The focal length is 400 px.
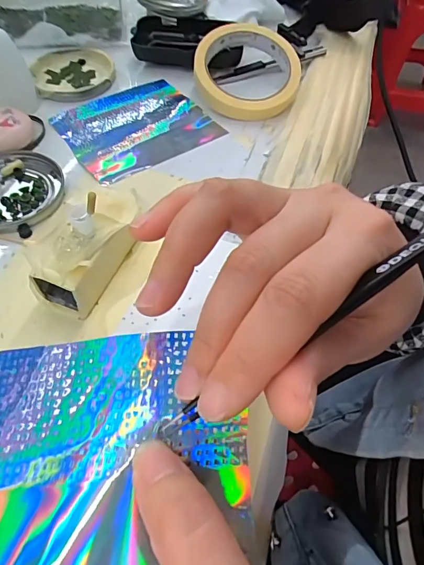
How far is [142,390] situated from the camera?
0.144 meters

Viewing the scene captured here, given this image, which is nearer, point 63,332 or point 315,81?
point 63,332

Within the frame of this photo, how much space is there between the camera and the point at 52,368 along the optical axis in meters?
0.152

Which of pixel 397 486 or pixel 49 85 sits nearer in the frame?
pixel 397 486

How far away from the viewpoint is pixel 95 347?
0.153 m

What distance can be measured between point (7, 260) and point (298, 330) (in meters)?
0.228

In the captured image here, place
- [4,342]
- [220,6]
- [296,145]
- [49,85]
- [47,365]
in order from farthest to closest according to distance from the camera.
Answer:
[220,6] → [49,85] → [296,145] → [4,342] → [47,365]

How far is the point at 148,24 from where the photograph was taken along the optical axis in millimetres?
421

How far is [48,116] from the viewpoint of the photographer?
0.363m

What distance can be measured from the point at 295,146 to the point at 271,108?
1.98 inches

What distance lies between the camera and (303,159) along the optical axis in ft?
1.095

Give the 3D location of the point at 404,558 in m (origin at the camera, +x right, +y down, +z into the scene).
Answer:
(0.111, 0.159, 0.232)

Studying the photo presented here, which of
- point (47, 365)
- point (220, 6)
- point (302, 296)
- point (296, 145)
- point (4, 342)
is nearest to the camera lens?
point (302, 296)

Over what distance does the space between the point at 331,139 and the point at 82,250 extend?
23.7 centimetres

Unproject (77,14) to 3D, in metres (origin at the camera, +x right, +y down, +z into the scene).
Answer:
(-0.156, -0.309, 0.467)

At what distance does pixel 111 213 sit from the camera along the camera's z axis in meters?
0.255

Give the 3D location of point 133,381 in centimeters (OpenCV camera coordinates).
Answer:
(-2.8, 3.6, 14.5)

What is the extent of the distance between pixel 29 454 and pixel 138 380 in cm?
4.3

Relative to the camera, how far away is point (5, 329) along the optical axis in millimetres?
243

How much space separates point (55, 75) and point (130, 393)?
37.9 centimetres

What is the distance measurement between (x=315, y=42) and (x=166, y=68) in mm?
185

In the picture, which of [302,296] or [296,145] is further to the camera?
[296,145]

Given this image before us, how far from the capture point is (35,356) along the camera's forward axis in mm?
155
